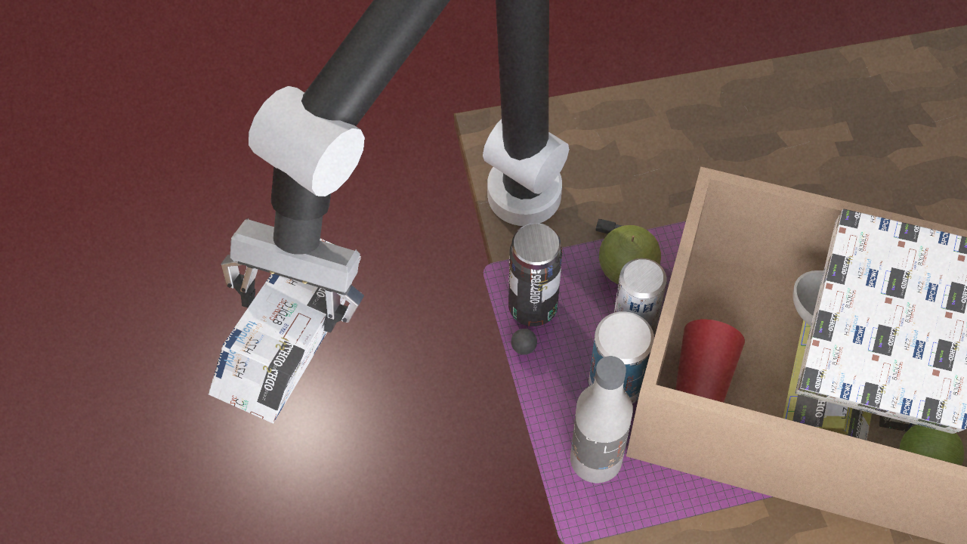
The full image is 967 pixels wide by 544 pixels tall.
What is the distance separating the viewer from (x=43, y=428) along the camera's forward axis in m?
2.377

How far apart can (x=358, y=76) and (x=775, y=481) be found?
66.4 cm

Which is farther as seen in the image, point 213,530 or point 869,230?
point 213,530

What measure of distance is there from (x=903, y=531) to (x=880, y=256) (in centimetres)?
31.8

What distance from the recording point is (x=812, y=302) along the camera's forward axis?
1581 mm

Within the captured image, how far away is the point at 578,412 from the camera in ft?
4.812

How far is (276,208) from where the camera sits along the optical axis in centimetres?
129.3

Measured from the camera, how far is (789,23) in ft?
9.267

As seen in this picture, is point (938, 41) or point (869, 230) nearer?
point (869, 230)

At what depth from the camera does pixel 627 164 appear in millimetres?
1800

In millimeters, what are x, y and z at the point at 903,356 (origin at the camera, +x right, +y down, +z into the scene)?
(439, 88, 1446)

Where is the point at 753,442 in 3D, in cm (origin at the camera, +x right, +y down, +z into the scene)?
(28.6, 18.1, 146.5)

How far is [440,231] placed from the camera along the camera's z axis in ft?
8.448

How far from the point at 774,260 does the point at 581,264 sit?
0.775 feet

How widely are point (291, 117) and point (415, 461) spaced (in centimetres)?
119.5

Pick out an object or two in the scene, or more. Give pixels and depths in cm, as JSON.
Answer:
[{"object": "jar", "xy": [534, 274], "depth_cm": 156.5}, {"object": "ball", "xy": [523, 341], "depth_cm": 163.5}]

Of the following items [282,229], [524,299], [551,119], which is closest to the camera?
[282,229]

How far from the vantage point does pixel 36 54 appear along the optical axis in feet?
9.167
